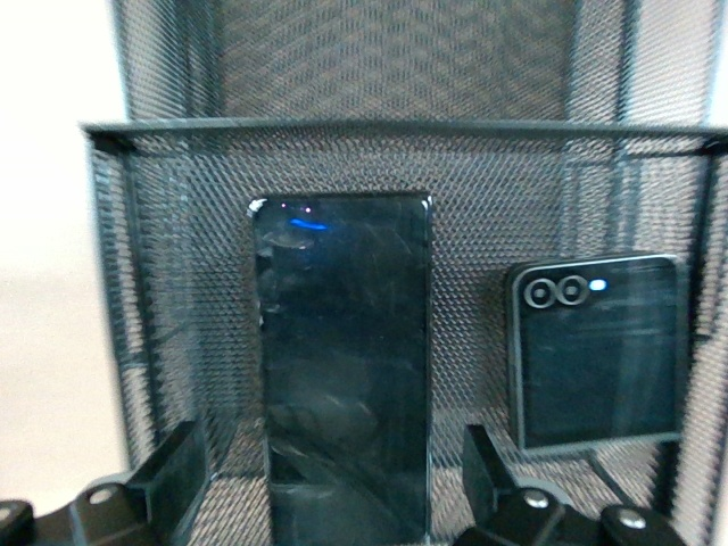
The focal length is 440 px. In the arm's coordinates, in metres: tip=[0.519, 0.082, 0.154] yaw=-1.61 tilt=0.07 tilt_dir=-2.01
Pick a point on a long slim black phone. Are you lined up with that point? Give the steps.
Long slim black phone: at (341, 354)
Where the gripper would land: (337, 412)
Gap right in the picture: about 0.002 m
Gap up in the picture: about 0.025 m
Picture right, in the arm's axes = (cos(yaw), sin(yaw)) = (cos(-1.61), sin(-1.61)) = (-0.039, -0.999)
Picture up, in the arm's axes = (-sin(yaw), cos(yaw)) = (0.999, -0.039)
Move = gap right * picture right + gap up * picture up = 0.002 * (-0.039, -0.999) + 0.025 * (0.999, -0.039) = (0.025, -0.003) m
Target = tip + move = (0.519, 0.082) + (0.025, -0.003) = (0.544, 0.079) m
Distance to move = sqrt(0.025^2 + (-0.003)^2) = 0.025 m
Lined up (within 0.02 m)? 0.025 >= 0.02, so no
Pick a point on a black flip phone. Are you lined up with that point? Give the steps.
Black flip phone: at (596, 354)
Where the gripper would land: (337, 412)
Gap right in the picture: about 0.108 m
Gap up in the picture: about 0.022 m
Picture right, in the arm's axes = (cos(yaw), sin(yaw)) = (cos(-1.61), sin(-1.61)) = (-0.039, -0.999)
Picture up, in the arm's axes = (-sin(yaw), cos(yaw)) = (0.999, -0.039)
Move = gap right * picture right + gap up * picture up = 0.108 * (-0.039, -0.999) + 0.022 * (0.999, -0.039) = (0.018, -0.109) m
Target = tip + move = (0.519, 0.082) + (0.018, -0.109) = (0.537, -0.027) m
Distance to move = sqrt(0.018^2 + (-0.109)^2) = 0.110 m
Lined up (within 0.02 m)? 0.110 >= 0.02, so no
